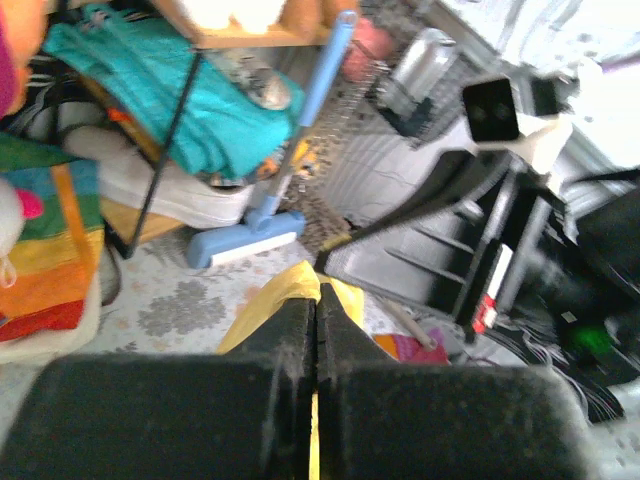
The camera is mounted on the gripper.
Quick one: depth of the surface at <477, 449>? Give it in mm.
30 millimetres.
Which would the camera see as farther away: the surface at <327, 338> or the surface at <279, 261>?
The surface at <279, 261>.
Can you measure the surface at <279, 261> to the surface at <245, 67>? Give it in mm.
355 millimetres.
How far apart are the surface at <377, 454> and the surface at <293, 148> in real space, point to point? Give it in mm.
576 millimetres.
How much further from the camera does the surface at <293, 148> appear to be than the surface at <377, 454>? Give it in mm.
550 millimetres.
